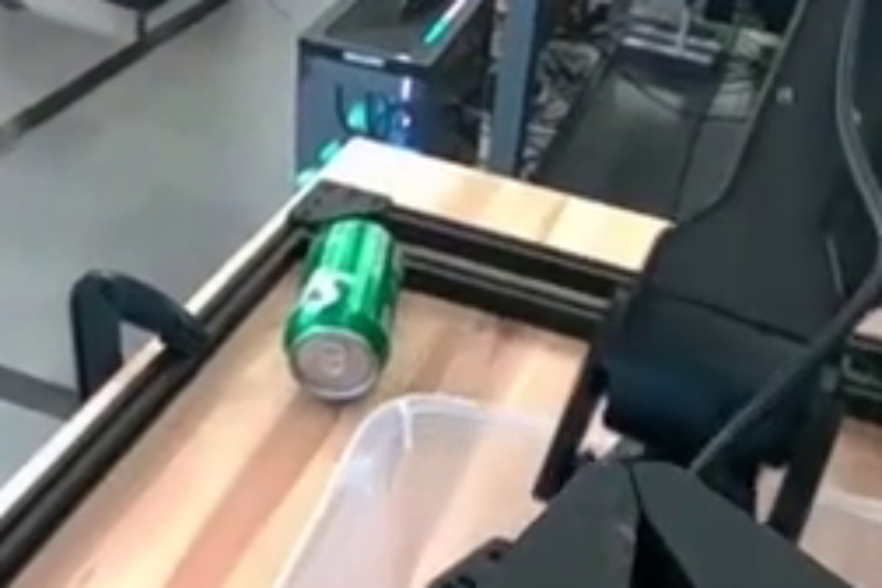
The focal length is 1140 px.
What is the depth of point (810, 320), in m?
0.353
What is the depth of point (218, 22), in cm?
319.9
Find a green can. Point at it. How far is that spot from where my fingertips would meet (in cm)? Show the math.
Where the fingertips would meet: pixel (644, 520), depth ≈ 11.0 cm
Green can: pixel (348, 292), depth ≈ 71.4 cm
Ahead = object depth − fingertip depth = 71.4 − 11.0 = 60.4 cm
Right of the fingertips ≈ -13.0 cm
Down from the fingertips ≈ -3.8 cm
Distance = √(ahead² + right² + down²) = √(60.4² + (-13.0)² + (-3.8)²) = 61.9 cm
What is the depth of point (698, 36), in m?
2.877
